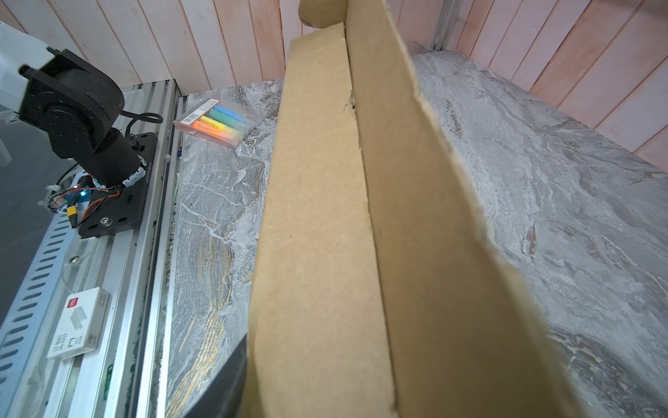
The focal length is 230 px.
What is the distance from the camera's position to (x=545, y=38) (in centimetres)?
46.1

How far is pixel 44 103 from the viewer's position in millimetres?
238

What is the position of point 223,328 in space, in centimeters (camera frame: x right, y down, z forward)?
(-9.4, 11.7, 23.6)

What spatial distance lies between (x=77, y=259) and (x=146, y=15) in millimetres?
475

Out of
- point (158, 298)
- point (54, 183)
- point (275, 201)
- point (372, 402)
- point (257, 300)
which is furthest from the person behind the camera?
point (54, 183)

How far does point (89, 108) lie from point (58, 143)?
5.4 cm

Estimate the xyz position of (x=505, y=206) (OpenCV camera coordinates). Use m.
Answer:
(0.256, 0.004, 0.319)

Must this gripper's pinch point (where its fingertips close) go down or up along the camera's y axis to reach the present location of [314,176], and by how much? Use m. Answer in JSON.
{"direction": "up", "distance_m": 0.062}

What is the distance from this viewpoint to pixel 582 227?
29.7cm

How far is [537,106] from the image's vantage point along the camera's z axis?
1.524 feet

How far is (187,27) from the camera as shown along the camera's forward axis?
513 mm

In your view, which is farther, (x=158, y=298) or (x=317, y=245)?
(x=158, y=298)

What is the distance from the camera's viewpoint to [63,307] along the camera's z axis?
0.819 ft

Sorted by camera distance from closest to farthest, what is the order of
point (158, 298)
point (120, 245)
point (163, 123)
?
point (158, 298), point (120, 245), point (163, 123)

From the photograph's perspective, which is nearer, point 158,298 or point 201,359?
point 201,359

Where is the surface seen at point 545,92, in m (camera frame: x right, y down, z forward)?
(0.466, -0.212, 0.480)

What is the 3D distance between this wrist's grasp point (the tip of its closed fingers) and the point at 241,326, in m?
0.173

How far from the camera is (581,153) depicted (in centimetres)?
38.0

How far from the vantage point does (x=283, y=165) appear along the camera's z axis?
116mm

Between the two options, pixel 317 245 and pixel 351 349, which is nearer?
pixel 351 349

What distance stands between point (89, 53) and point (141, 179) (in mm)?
368

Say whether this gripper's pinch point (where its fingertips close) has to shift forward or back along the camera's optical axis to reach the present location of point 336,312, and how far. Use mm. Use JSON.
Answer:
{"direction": "back", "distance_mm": 23}

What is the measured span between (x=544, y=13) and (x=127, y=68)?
87.4 cm

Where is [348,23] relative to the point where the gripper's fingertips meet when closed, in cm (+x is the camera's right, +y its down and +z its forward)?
(2.4, -17.3, 7.6)

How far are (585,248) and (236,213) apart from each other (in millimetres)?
435

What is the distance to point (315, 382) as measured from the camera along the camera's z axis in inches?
2.48

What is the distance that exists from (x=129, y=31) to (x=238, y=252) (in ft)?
1.746
